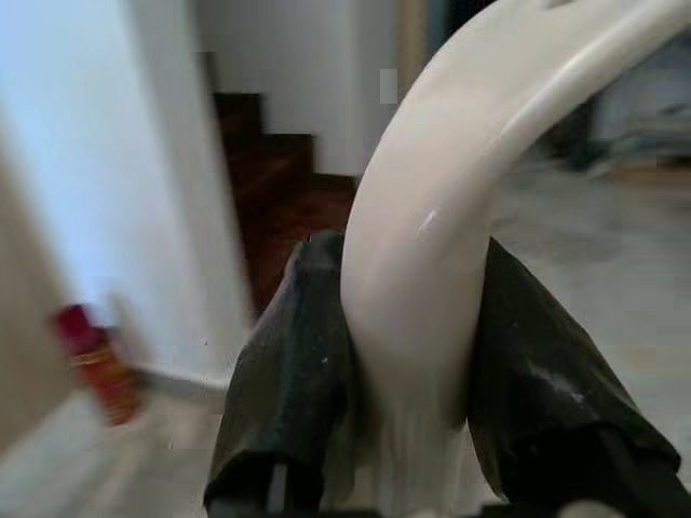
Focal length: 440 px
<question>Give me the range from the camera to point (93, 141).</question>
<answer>Around 0.795 metres</answer>
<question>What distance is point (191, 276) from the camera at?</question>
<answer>Around 0.859 metres</answer>
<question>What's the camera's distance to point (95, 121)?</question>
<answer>Around 0.776 metres</answer>
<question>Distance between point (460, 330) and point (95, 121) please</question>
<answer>Around 0.885 metres</answer>
